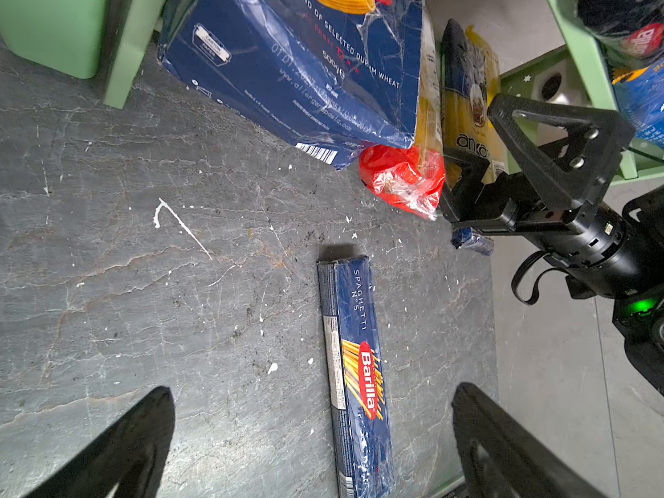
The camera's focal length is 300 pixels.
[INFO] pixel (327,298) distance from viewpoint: 36.1 cm.
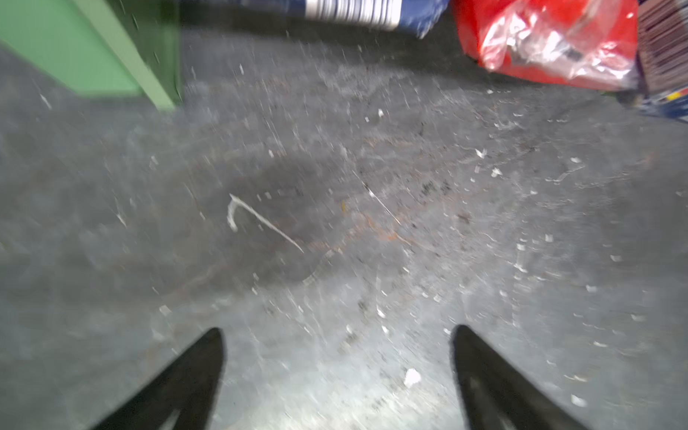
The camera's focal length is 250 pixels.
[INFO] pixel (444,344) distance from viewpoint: 21.4 cm.
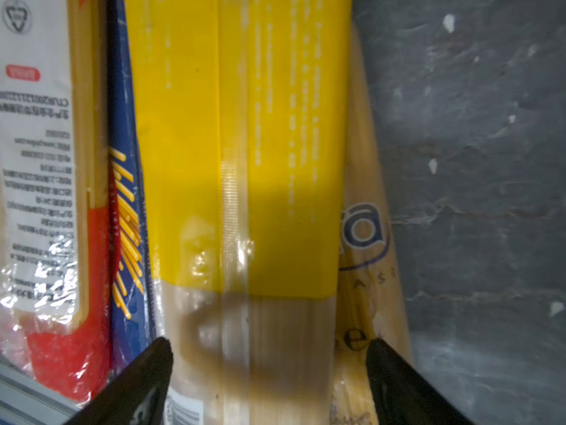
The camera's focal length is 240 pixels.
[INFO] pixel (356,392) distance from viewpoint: 10.8 cm.
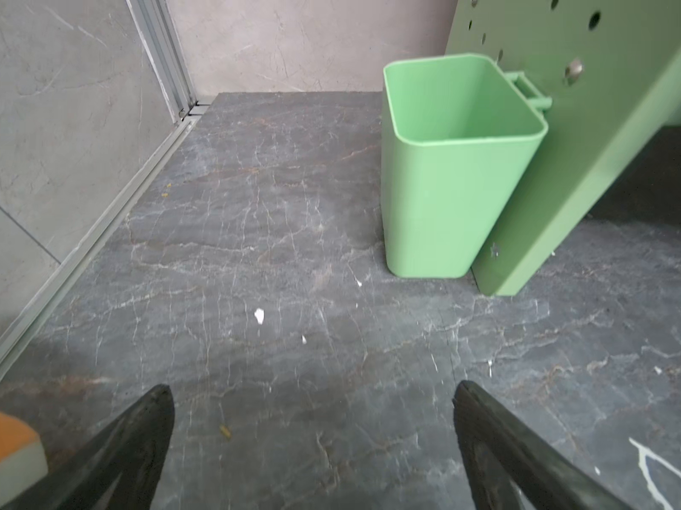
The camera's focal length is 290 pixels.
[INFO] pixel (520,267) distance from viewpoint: 16.2 cm.
